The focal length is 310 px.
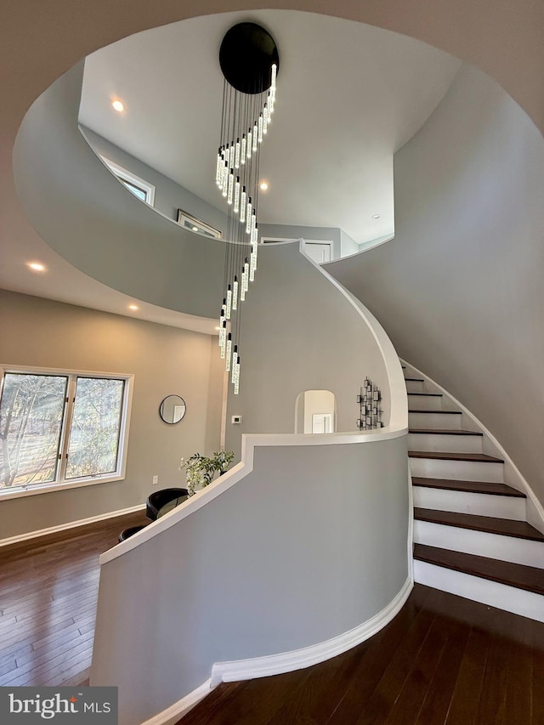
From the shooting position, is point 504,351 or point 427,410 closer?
point 504,351

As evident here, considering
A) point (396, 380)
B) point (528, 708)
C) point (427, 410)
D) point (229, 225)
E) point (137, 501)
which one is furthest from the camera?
point (229, 225)

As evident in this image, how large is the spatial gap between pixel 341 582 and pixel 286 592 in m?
0.37

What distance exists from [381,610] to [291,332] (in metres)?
3.49

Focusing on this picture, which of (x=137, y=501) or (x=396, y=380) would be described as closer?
(x=396, y=380)

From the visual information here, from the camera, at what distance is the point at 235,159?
10.0ft

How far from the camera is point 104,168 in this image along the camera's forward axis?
327cm

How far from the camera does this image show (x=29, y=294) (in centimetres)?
391

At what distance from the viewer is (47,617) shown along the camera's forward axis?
8.28 feet

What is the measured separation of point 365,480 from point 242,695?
130 cm

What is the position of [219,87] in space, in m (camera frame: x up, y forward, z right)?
(3.27, 3.65, -0.62)

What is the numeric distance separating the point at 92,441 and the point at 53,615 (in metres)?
2.35

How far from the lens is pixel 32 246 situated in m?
2.75

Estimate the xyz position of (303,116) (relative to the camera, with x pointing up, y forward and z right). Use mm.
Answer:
(3216, 4016, 416)

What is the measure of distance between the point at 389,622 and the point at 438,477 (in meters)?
1.45

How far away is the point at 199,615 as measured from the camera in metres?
1.63

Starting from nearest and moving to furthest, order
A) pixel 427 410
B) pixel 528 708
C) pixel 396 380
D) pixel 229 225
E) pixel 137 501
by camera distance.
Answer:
pixel 528 708 → pixel 396 380 → pixel 427 410 → pixel 137 501 → pixel 229 225

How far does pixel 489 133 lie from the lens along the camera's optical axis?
7.45ft

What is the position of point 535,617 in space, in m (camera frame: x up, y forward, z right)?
(-1.73, 2.08, 1.79)

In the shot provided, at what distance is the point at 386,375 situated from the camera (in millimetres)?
3049

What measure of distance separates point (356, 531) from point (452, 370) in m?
2.45

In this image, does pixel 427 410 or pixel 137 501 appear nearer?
pixel 427 410

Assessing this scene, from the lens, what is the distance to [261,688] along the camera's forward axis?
1631 mm
